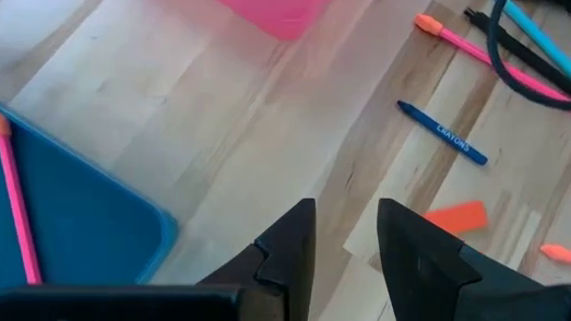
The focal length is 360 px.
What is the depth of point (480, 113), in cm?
30.6
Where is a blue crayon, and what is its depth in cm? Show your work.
Pixel: (441, 133)
Opposite edges: (397, 101), (486, 163)
Span in pixels = √((486 − 397)² + (163 − 101)²) = 108 px
Real span ≈ 9.0 cm
Depth = focal length × real span / span in pixels = 360 × 9.0 / 108 = 30.0 cm
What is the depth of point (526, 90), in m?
0.310
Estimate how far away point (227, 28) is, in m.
0.291
